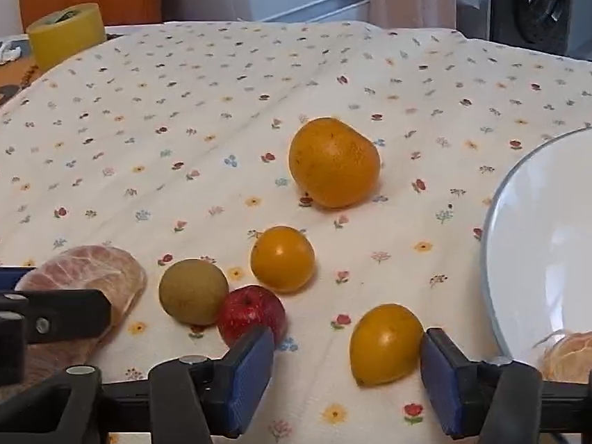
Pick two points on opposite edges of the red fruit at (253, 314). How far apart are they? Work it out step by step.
Physical size ≈ 2.5 cm
Edge pixels: (218, 315), (285, 314)
Apparent size = sqrt((285 - 218)^2 + (315 - 314)^2) = 67 px
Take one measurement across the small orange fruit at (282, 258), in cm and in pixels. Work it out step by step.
Physical size ≈ 2.6 cm
Edge pixels: (254, 243), (312, 275)
Apparent size = sqrt((312 - 254)^2 + (275 - 243)^2) = 66 px
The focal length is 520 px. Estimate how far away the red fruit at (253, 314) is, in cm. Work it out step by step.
Depth = focal length * physical size / apparent size = 520 * 2.5 / 67 = 19.4 cm
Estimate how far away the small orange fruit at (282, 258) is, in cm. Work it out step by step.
Depth = focal length * physical size / apparent size = 520 * 2.6 / 66 = 20.5 cm
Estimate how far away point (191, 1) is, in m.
1.01
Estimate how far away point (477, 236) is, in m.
0.23
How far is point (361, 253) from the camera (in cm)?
22.3
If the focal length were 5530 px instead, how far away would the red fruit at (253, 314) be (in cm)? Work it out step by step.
Depth = focal length * physical size / apparent size = 5530 * 2.5 / 67 = 206.3 cm
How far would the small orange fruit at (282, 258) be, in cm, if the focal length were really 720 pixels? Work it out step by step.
Depth = focal length * physical size / apparent size = 720 * 2.6 / 66 = 28.4 cm
